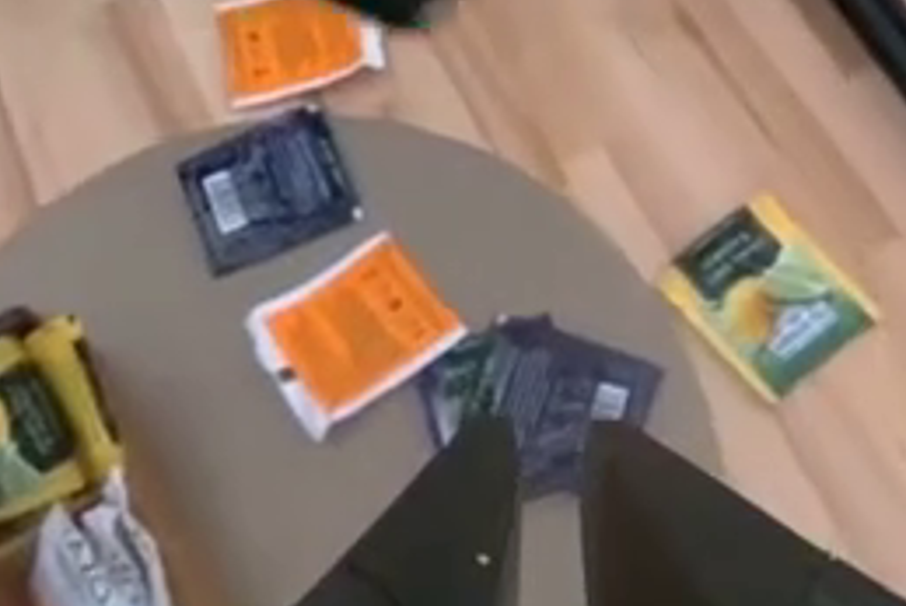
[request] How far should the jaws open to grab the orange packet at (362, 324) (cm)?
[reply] 8 cm
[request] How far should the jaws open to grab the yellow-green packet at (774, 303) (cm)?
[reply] 8 cm
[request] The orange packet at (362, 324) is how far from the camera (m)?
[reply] 0.50 m
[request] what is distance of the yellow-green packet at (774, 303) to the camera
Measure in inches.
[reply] 19 in
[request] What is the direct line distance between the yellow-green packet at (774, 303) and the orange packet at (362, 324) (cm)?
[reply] 18 cm
